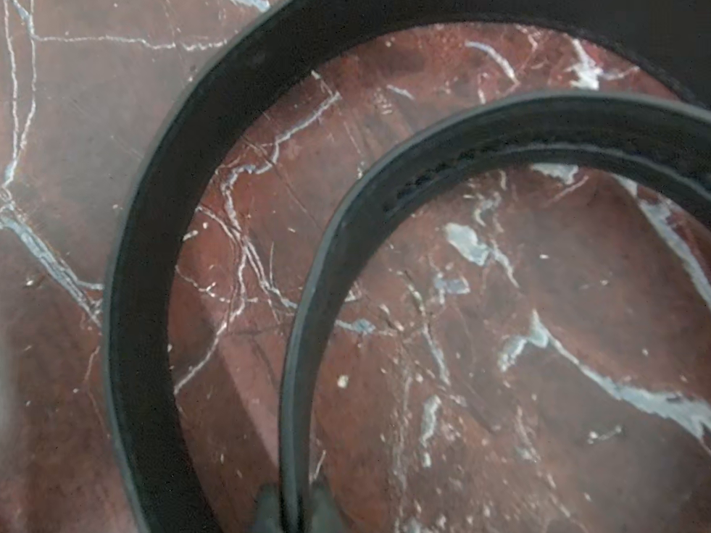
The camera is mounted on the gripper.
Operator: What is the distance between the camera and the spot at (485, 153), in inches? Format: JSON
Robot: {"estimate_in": 5.0}
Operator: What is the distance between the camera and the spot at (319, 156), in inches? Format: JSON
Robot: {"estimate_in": 5.6}
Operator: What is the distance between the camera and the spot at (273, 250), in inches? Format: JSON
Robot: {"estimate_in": 5.4}
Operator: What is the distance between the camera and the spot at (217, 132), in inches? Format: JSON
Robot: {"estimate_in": 5.2}
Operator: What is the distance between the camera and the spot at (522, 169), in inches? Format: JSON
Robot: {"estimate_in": 5.5}
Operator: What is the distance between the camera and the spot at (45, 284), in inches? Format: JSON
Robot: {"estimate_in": 5.4}
